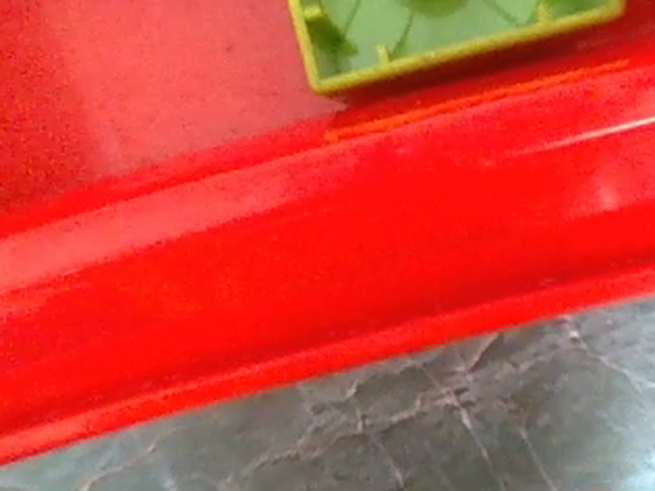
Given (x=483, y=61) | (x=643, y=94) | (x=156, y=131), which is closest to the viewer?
(x=643, y=94)

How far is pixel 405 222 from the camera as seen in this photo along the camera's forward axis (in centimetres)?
6.6

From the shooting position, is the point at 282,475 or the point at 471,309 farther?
the point at 282,475

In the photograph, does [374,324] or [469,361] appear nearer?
[374,324]

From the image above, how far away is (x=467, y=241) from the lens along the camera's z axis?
6.8 centimetres

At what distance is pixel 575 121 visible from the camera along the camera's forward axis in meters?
0.06

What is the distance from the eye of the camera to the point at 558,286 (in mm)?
72

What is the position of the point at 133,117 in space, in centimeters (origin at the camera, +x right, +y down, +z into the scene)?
(-2.4, -1.6, 10.7)

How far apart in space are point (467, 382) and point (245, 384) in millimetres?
42

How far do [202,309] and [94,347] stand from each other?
0.033 ft

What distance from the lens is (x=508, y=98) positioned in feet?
0.20

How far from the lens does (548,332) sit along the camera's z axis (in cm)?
10.7

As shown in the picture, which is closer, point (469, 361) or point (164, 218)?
point (164, 218)

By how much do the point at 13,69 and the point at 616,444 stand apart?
0.306 feet

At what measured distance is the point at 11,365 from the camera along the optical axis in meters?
0.07

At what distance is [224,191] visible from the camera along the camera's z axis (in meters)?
0.06

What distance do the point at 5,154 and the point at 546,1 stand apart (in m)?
0.07

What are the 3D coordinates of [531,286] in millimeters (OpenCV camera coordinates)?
(18, 4, 72)

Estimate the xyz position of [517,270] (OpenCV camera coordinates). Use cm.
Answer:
(1.7, 0.2, 7.1)

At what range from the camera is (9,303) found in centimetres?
6.7

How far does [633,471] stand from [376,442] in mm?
36

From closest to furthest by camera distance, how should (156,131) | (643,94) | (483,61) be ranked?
1. (643,94)
2. (483,61)
3. (156,131)
